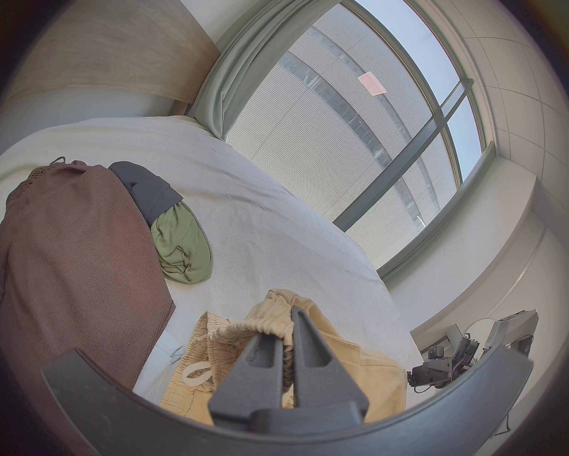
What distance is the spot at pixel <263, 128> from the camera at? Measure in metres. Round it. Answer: Roughly 1.00 metres
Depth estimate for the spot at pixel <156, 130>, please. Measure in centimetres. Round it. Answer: Roughly 40 centimetres
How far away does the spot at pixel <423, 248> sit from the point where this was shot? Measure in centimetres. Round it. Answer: Roughly 146 centimetres
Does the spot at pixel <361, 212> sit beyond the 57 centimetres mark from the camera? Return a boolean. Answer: True
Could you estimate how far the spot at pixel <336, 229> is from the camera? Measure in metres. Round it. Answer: Roughly 1.25 metres
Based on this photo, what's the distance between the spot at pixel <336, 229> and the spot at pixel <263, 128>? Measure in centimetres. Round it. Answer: Roughly 99 centimetres
